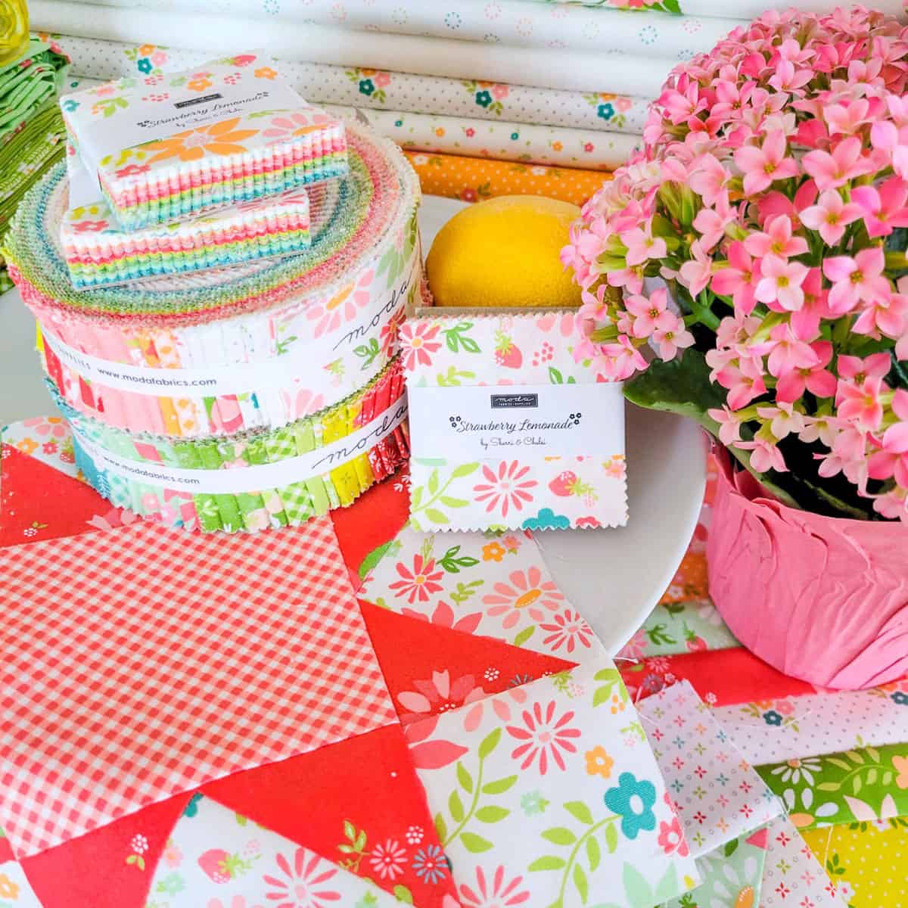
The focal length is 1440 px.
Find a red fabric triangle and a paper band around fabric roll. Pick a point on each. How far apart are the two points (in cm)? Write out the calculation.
Red fabric triangle: pixel (446, 663), depth ≈ 40.5 cm
Paper band around fabric roll: pixel (253, 464), depth ≈ 42.8 cm
Difference in the image plane ≈ 8.1 cm
Depth difference = 42.8 − 40.5 = 2.3 cm
Straight-line distance = √(difference in the image plane² + depth difference²) = √(8.1² + 2.3²) = 8.4 cm
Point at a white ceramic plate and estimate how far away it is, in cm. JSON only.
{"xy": [652, 505], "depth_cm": 44.5}
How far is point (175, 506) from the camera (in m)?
0.439
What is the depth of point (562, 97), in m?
0.566
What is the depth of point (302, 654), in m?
0.406
